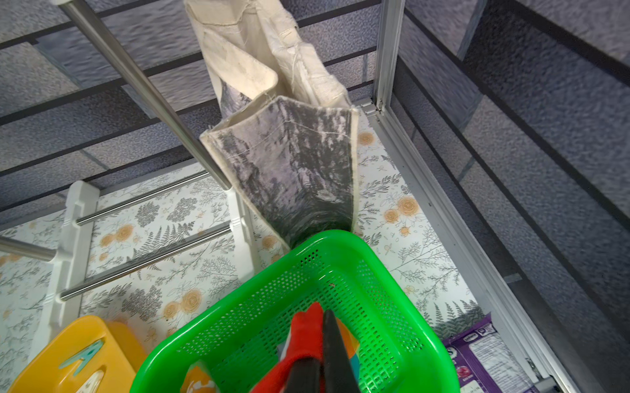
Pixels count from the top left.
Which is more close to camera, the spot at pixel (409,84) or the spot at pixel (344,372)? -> the spot at pixel (344,372)
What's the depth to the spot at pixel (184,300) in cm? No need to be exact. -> 43 cm
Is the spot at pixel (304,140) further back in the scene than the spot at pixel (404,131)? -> no
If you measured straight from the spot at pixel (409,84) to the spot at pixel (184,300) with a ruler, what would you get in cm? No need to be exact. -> 66 cm
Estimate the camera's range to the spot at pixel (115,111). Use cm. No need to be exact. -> 48 cm
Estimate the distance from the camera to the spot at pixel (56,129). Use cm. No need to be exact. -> 47 cm
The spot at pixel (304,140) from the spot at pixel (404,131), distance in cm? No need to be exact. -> 44 cm
